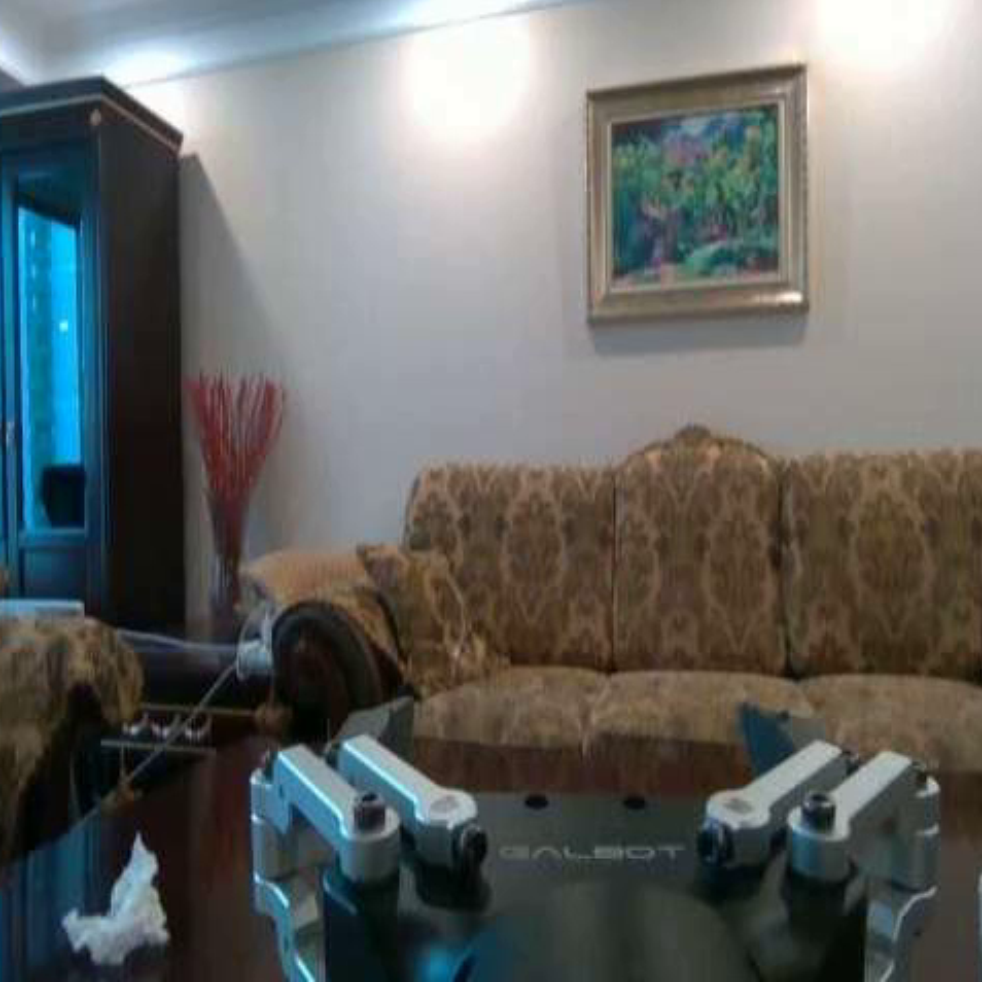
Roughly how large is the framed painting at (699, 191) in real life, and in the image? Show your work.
Actual size ~ 75.9 cm
Edges: (590, 194), (806, 190)
Size in pixels = sqrt((806 - 590)**2 + (194 - 190)**2) = 216 px
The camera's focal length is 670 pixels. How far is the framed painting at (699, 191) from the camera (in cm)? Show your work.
Depth = focal length * actual size / size in pixels = 670 * 75.9 / 216 = 235.4 cm
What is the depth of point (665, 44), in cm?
245.2
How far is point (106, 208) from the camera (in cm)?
252.7
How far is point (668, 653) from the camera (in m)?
2.071
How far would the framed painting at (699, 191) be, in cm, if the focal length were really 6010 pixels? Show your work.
Depth = focal length * actual size / size in pixels = 6010 * 75.9 / 216 = 2111.8 cm
